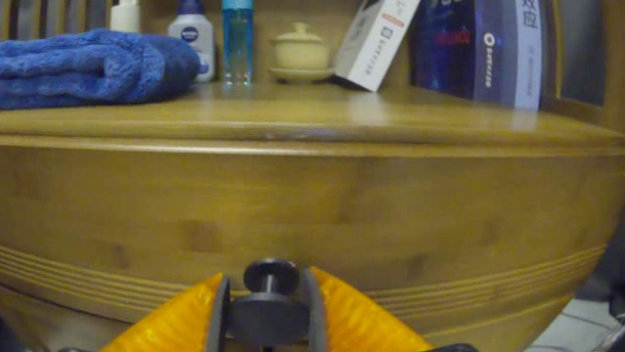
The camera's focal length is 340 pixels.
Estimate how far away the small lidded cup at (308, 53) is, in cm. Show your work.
True span ≈ 6.4 cm
Opposite edges: (273, 53), (328, 53)
Span in the image = 328 − 273 = 55 px
Depth = focal length × true span ÷ span in the image = 340 × 6.4 ÷ 55 = 39.6 cm
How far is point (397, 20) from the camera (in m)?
0.290
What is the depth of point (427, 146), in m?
0.144
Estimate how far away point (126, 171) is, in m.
0.145
